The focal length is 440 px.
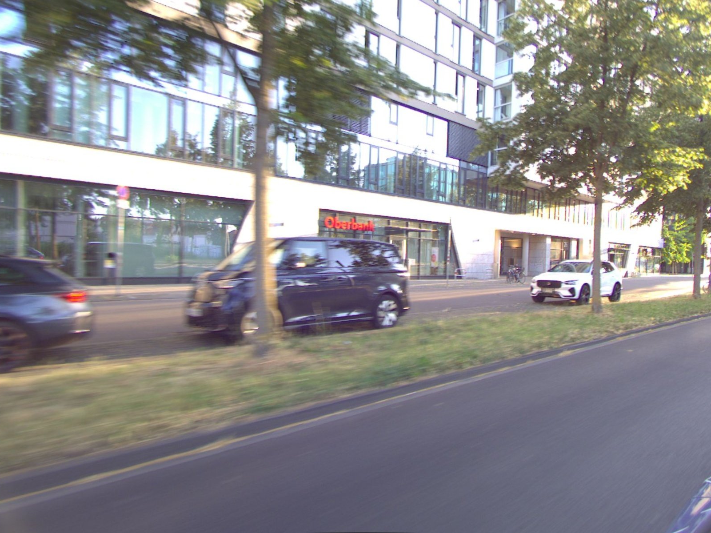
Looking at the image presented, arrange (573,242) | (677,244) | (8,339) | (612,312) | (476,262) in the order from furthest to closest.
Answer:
(677,244), (573,242), (476,262), (612,312), (8,339)

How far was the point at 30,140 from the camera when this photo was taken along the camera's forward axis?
14464 mm

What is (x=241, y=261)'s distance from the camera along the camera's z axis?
909 cm

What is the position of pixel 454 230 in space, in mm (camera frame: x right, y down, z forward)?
(6395, -2245, 28169)

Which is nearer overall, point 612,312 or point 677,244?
point 612,312

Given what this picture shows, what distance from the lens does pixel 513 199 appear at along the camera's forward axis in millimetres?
39142

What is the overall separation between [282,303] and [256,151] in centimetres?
302

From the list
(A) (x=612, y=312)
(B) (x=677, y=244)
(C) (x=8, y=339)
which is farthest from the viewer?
(B) (x=677, y=244)

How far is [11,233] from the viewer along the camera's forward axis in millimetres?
14518

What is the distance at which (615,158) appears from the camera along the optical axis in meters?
12.9

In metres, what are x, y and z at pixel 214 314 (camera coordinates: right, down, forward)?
(-2.30, 0.75, 7.28)

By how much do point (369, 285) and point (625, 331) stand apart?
5.49 metres

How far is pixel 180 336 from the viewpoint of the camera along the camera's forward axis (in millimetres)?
7918

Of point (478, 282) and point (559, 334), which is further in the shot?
point (478, 282)

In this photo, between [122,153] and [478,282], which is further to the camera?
[478,282]

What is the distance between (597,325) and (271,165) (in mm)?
7561

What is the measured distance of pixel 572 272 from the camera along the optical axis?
55.1ft

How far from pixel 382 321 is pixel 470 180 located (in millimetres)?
25596

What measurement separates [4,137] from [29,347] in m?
12.0

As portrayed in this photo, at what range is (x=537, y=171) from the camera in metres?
13.2

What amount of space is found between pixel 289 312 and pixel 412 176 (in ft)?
75.3

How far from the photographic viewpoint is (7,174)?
46.9 feet

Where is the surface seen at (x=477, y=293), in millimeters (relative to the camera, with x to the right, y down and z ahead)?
(5095, 1085, 18372)
